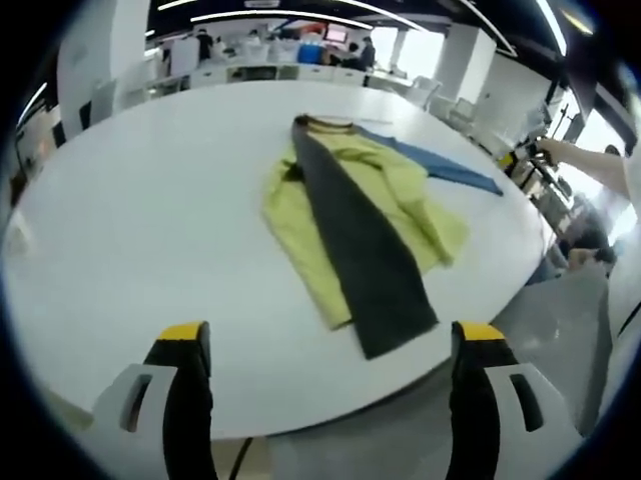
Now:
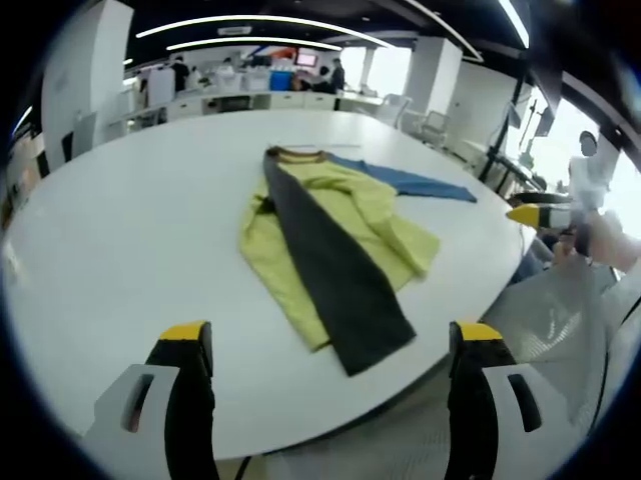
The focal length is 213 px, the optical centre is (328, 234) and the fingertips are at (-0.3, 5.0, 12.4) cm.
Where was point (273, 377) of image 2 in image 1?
[288, 354]
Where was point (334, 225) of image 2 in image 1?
[363, 198]
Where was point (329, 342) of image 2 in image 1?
[350, 321]
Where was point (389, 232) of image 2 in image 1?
[418, 212]
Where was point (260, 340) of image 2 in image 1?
[278, 313]
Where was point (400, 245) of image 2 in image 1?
[429, 227]
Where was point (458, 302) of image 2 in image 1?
[480, 293]
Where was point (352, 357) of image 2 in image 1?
[372, 339]
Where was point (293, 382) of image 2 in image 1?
[309, 361]
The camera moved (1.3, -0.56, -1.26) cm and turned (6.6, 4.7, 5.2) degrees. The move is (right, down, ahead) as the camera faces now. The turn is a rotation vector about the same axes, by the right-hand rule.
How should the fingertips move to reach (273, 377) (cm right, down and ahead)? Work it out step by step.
Match in image 1: (288, 354)
Lens distortion: too large to triangulate
Depth by eye ≈ 14.9 cm
Right of the camera ≈ -4.8 cm
Down from the camera ≈ 12.4 cm
From the fingertips = (right, down, depth) - fingertips = (-4.8, 12.4, 14.9) - (-0.3, 5.0, 12.4) = (-4.5, 7.4, 2.5) cm
Between the fingers? no
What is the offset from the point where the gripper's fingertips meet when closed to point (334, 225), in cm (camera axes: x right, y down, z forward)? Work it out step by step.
Match in image 1: (363, 198)
Lens distortion: small
Corrected for the turn = (363, 198) rotated by (-6.6, -4.7, -5.2) degrees = (343, 221)
Parallax in x = 343 - 334 = 9 px, too small to triangulate
Depth by eye ≈ 30.4 cm
Right of the camera ≈ 0.7 cm
Down from the camera ≈ -1.2 cm
From the fingertips = (right, down, depth) - fingertips = (0.7, -1.2, 30.4) - (-0.3, 5.0, 12.4) = (1.0, -6.2, 18.0) cm
Between the fingers? no
